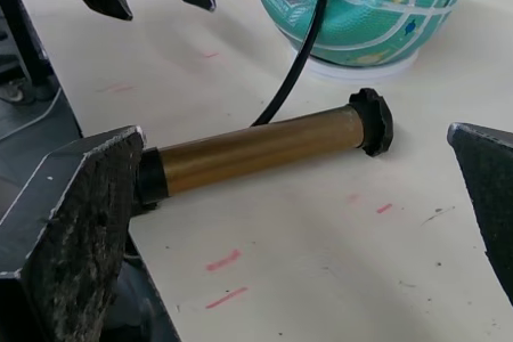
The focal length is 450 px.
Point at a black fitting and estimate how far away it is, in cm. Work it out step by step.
Pixel: (372, 107)
Edge pixels: (364, 88), (381, 152)
Apparent size = √((381 - 364)² + (152 - 88)²) = 66 px
True size ≈ 4.3 cm
Distance = focal length · true size / apparent size = 450 · 4.3 / 66 = 29.3 cm
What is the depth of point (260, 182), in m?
0.292
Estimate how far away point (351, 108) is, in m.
0.290
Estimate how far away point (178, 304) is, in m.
0.230
